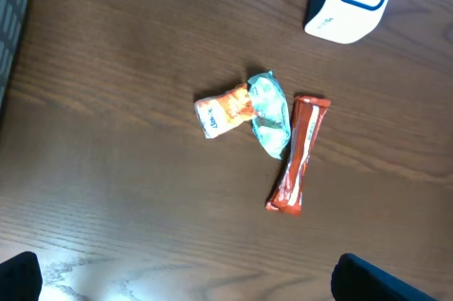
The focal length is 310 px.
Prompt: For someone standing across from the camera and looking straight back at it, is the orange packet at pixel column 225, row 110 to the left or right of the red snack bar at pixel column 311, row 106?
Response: Right

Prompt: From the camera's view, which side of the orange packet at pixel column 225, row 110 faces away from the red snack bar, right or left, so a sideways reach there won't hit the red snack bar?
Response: Left

